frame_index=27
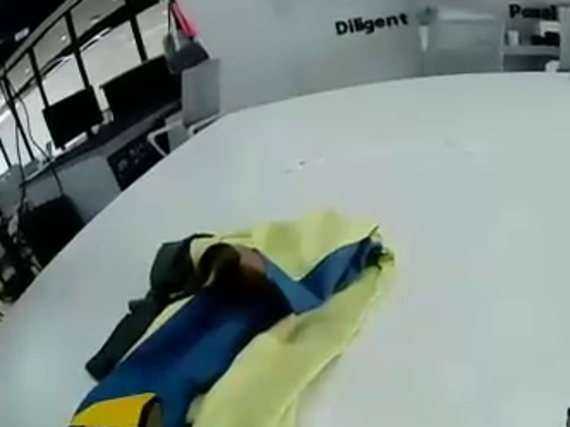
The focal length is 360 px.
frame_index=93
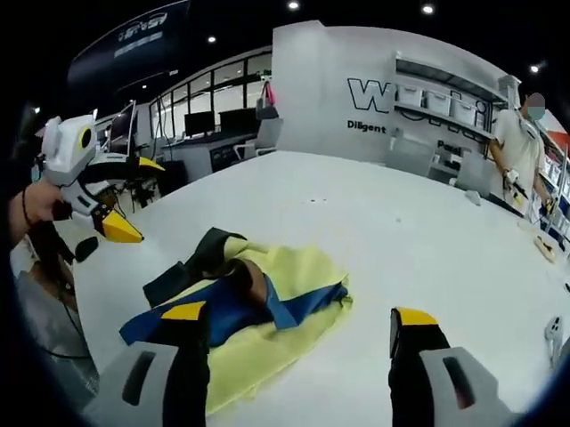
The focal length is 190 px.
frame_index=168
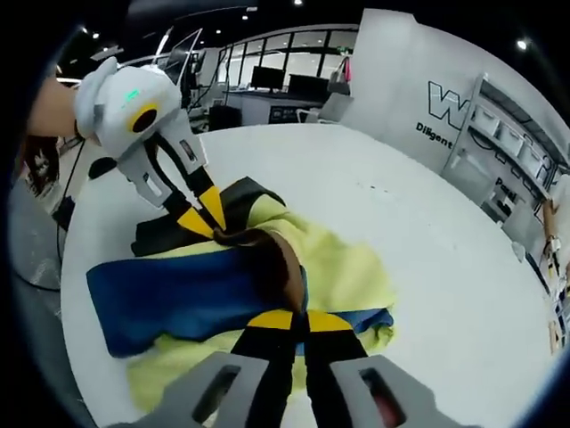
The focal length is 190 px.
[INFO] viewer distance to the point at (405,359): 0.13 metres
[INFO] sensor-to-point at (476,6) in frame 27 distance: 2.01 metres
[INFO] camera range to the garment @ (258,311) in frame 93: 0.20 metres
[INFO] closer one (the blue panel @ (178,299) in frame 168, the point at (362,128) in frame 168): the blue panel @ (178,299) in frame 168
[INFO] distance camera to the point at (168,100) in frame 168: 0.10 metres
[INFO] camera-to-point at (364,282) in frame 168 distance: 0.16 metres
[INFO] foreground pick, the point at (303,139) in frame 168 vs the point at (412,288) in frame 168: the point at (412,288) in frame 168
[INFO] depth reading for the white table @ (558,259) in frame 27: 0.24 metres
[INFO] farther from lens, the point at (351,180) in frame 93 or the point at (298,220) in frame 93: the point at (351,180) in frame 93
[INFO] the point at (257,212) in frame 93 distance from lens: 0.44 metres
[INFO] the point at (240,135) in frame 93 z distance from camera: 2.23 metres
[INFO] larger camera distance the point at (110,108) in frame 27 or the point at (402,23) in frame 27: the point at (110,108) in frame 27
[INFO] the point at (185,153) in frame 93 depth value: 2.04 metres
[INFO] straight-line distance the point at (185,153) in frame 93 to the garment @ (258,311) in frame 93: 2.52 metres
